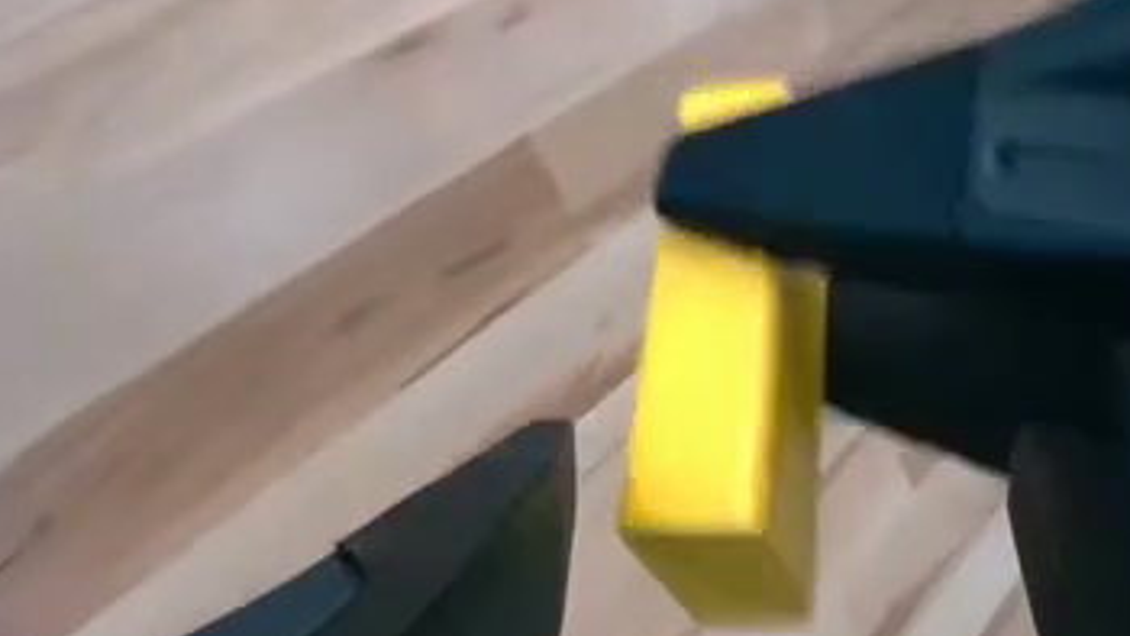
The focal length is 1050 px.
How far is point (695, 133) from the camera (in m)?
0.126
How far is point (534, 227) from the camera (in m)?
0.339
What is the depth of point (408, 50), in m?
0.311
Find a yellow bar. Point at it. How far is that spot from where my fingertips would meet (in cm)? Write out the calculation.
Where the fingertips would meet: pixel (814, 477), depth ≈ 11.0 cm
Yellow bar: pixel (728, 430), depth ≈ 10.8 cm
Ahead = object depth − fingertip depth = 10.8 − 11.0 = -0.2 cm
Right of the fingertips ≈ -0.9 cm
Down from the fingertips ≈ -0.5 cm
Distance = √(ahead² + right² + down²) = √((-0.2)² + (-0.9)² + (-0.5)²) = 1.0 cm
